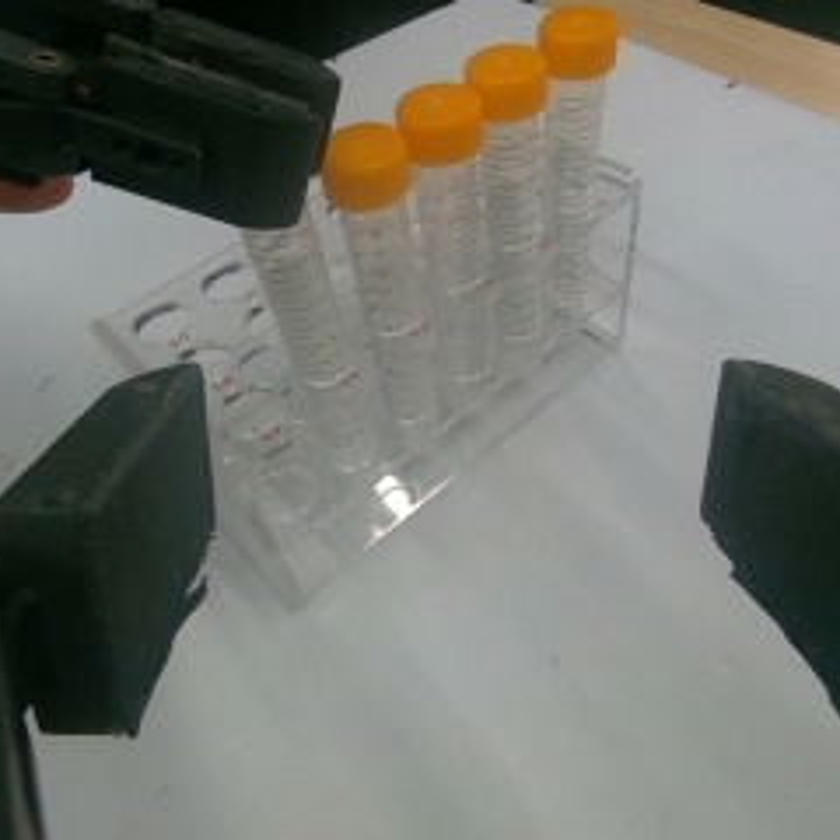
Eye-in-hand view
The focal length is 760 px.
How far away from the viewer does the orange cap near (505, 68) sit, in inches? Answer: Approximately 7.4 in.
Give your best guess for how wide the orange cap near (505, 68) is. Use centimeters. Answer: Something like 1.8 cm.
